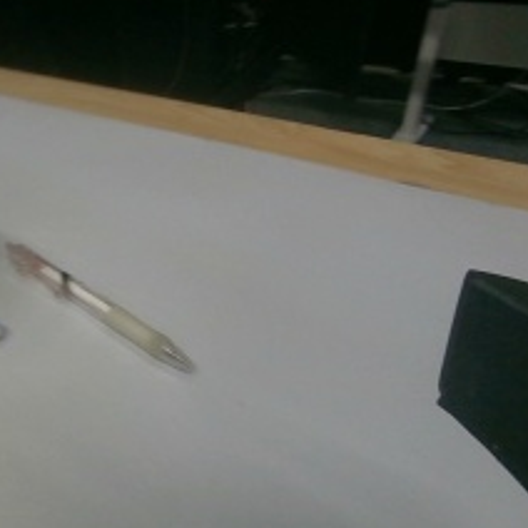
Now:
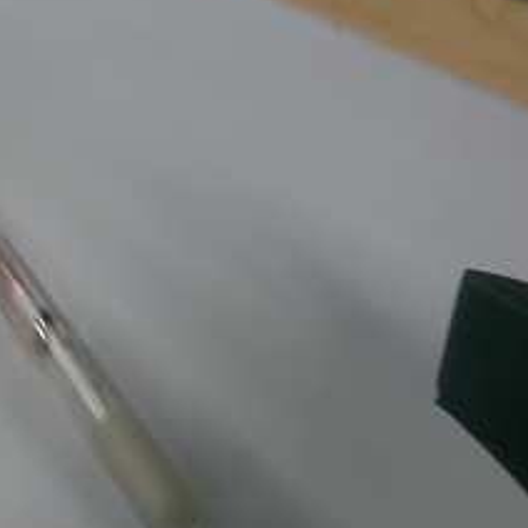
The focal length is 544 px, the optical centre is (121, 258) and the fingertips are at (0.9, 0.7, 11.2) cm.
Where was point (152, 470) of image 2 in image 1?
[140, 326]
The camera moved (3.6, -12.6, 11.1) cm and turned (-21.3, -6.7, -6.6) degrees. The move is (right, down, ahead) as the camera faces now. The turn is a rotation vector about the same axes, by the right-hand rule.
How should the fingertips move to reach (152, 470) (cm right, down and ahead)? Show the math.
Match in image 1: (140, 326)
Lens distortion: small
Without the rotation = (140, 326) rotated by (21.3, 6.7, 6.6) degrees = (210, 126)
Shift in y = 126 - 470 = -344 px
Pixels from centre = 126 - 258 = -132 px
Depth = (focal length · move down - pixels from centre · move ahead) / shift = (544 · (-12.6) - (-132) · 11.1) / (-344) = (-6854.4 - (-1465.2)) / (-344) = -5389.2 / (-344) = 15.7 cm
Right of the camera = (x - centre x) · depth / focal length = (152 - 121) · 15.7 / 544 = 0.9 cm
Down from the camera = (y - centre y) · depth / focal length = (470 - 258) · 15.7 / 544 = 6.1 cm
From the fingertips = (right, down, depth) - fingertips = (0.9, 6.1, 15.7) - (0.9, 0.7, 11.2) = (0.0, 5.4, 4.5) cm
Between the fingers? no
